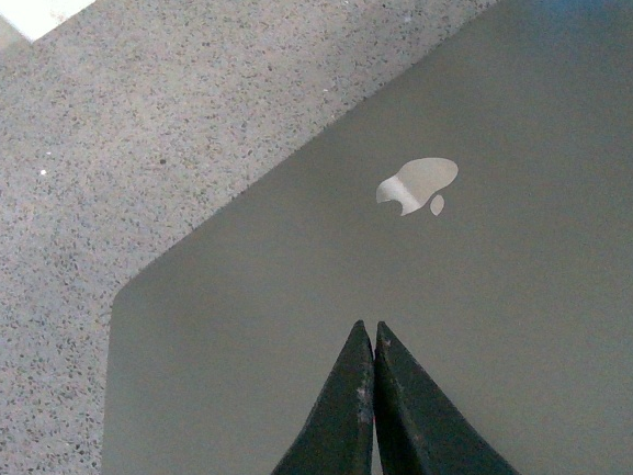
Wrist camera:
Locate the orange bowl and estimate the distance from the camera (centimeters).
Not found

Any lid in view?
Yes

